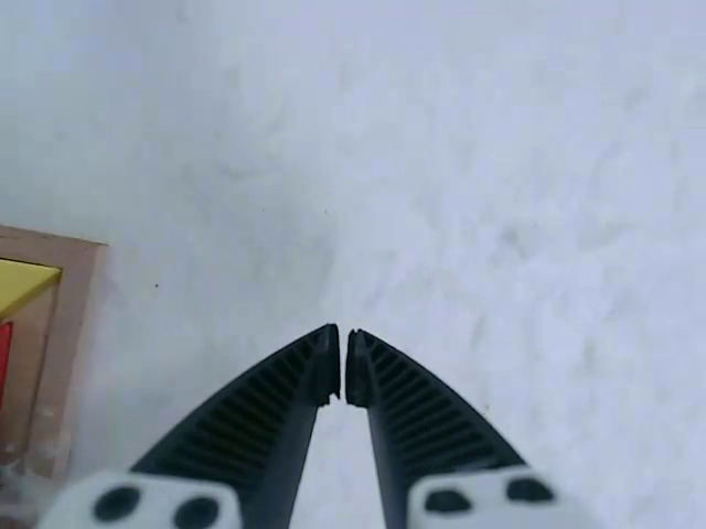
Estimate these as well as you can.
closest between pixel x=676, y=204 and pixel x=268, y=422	Pixel x=268, y=422
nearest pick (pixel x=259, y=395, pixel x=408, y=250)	Pixel x=259, y=395
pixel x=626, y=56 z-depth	172 mm
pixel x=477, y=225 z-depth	168 mm
